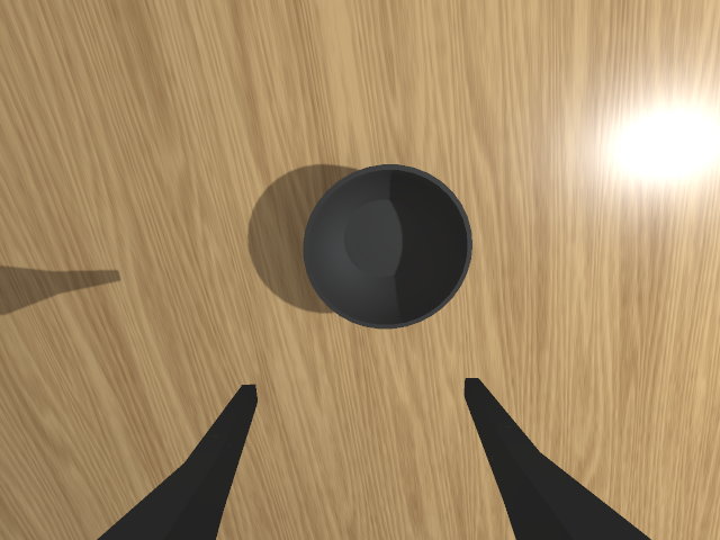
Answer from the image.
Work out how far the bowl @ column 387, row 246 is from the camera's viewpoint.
26.3 centimetres
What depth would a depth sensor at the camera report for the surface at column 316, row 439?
31.6 centimetres
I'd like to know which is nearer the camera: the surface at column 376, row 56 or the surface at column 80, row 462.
The surface at column 376, row 56
